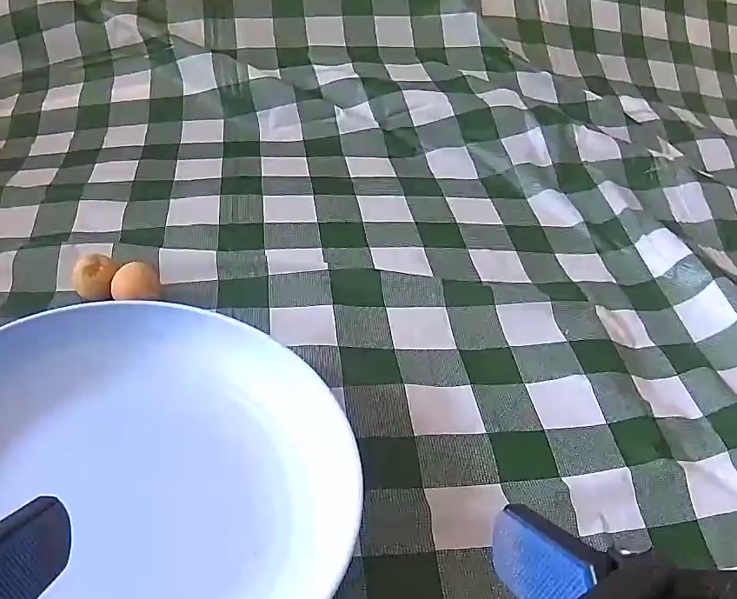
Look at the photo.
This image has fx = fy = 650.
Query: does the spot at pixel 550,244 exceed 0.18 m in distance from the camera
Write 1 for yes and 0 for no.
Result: 1
